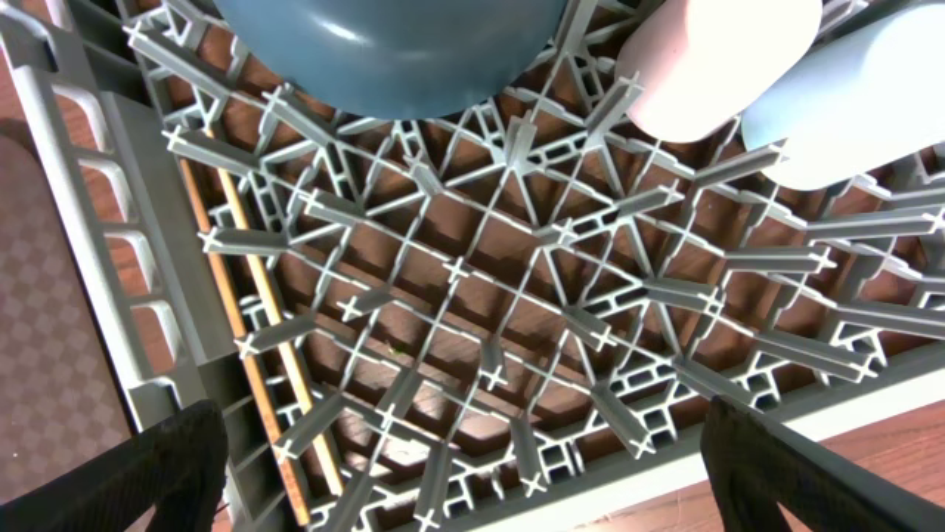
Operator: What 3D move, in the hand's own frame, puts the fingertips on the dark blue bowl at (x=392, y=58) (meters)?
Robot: 0.036 metres left, 0.066 metres up and 0.169 metres forward in the gripper frame.
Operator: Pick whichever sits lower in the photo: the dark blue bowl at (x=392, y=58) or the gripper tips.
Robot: In the photo, the gripper tips appear lower than the dark blue bowl at (x=392, y=58).
